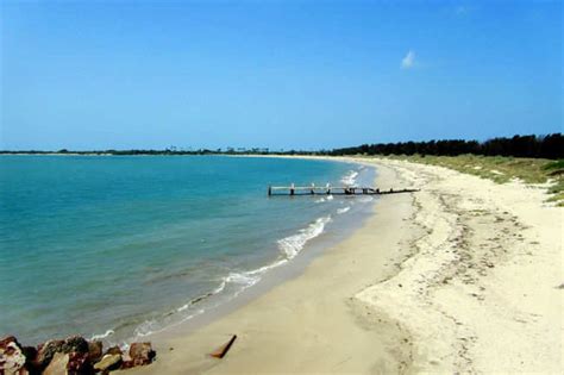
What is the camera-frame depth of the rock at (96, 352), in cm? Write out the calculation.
Edge pixels: (96, 340), (94, 362)
Real span parallel to the image plane ≈ 39.6 cm
Span in the image = √((96 − 94)² + (362 − 340)²) = 22 px
Focal length ≈ 440 px
Distance from the camera = focal length × real span / span in the image = 440 × 39.6 / 22 = 792.0 cm
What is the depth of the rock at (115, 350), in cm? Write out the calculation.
Edge pixels: (106, 351), (122, 351)
Real span parallel to the image plane ≈ 29.2 cm
Span in the image = 122 − 106 = 16 px
Distance from the camera = focal length × real span / span in the image = 440 × 29.2 / 16 = 803.0 cm
